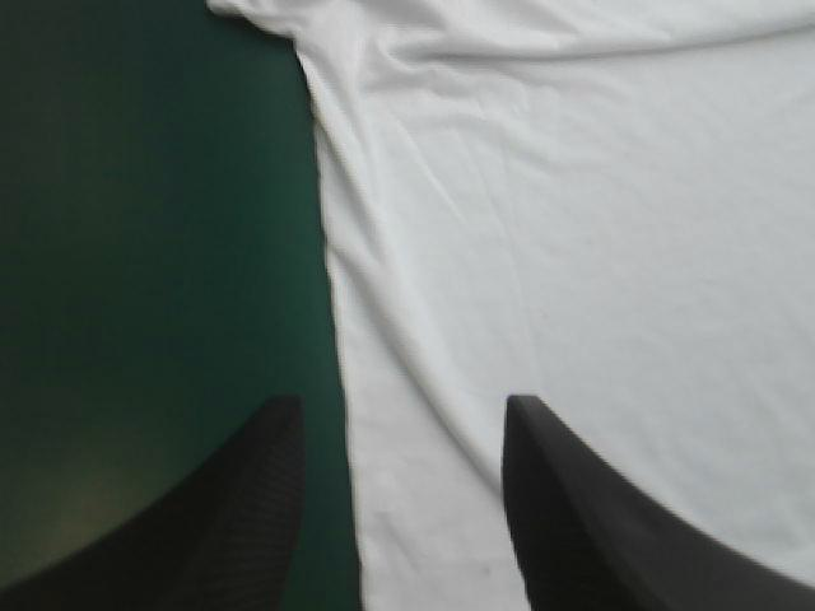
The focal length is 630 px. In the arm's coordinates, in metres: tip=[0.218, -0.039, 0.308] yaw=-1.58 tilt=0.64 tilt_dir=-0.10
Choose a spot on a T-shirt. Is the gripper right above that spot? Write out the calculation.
T-shirt: pixel (573, 255)
Spot straight below the gripper: (382, 447)
Offset right in the picture ≈ 0.116 m
Offset up in the picture ≈ 0.107 m
Picture right, in the arm's axes = (cos(yaw), sin(yaw)) = (cos(-1.58), sin(-1.58)) = (-0.009, -1.000)
Picture up, in the arm's axes = (-sin(yaw), cos(yaw)) = (1.000, -0.009)
Move = offset right · picture right + offset up · picture up = 0.116 · (-0.009, -1.000) + 0.107 · (1.000, -0.009) = (0.106, -0.117) m
Goal = tip + move = (0.218, -0.039) + (0.106, -0.117) = (0.324, -0.156) m
Length of the move = √(0.106² + (-0.117)²) = 0.158 m
Lined up (within 0.02 m)? 0.158 ≥ 0.02, so no
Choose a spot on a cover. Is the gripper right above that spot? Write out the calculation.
Cover: pixel (433, 229)
Spot straight below the gripper: (382, 447)
Offset right in the picture ≈ 0.032 m
Offset up in the picture ≈ 0.120 m
Picture right, in the arm's axes = (cos(yaw), sin(yaw)) = (cos(-1.58), sin(-1.58)) = (-0.009, -1.000)
Picture up, in the arm's axes = (-sin(yaw), cos(yaw)) = (1.000, -0.009)
Move = offset right · picture right + offset up · picture up = 0.032 · (-0.009, -1.000) + 0.120 · (1.000, -0.009) = (0.120, -0.033) m
Goal = tip + move = (0.218, -0.039) + (0.120, -0.033) = (0.338, -0.072) m
Length of the move = √(0.120² + (-0.033)²) = 0.124 m
Lined up (within 0.02 m)? 0.124 ≥ 0.02, so no
